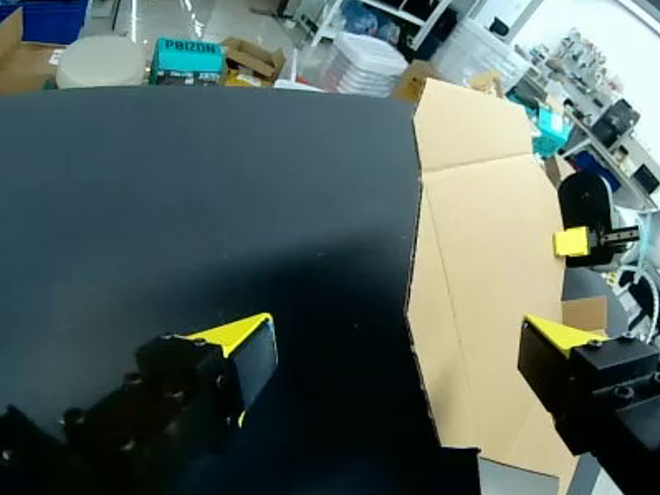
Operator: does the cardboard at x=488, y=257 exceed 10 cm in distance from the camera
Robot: Yes.
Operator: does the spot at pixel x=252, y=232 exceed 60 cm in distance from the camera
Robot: No.
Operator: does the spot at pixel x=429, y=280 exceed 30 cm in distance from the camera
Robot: No.
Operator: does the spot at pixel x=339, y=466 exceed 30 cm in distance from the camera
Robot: No.
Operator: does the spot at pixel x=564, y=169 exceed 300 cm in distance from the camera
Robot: No.
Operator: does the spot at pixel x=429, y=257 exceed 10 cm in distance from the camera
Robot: Yes.
